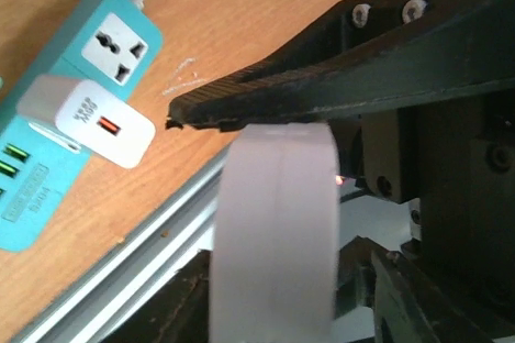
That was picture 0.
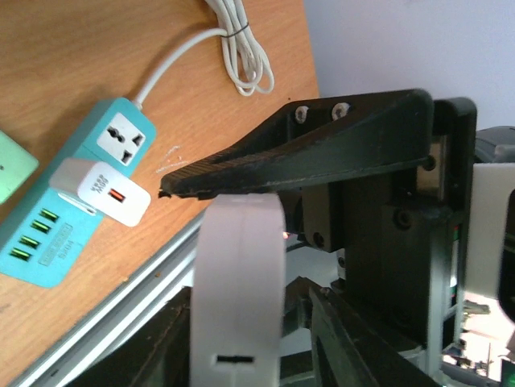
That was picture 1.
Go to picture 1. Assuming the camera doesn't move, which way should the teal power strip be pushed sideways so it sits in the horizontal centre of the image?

right

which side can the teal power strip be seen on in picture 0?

left

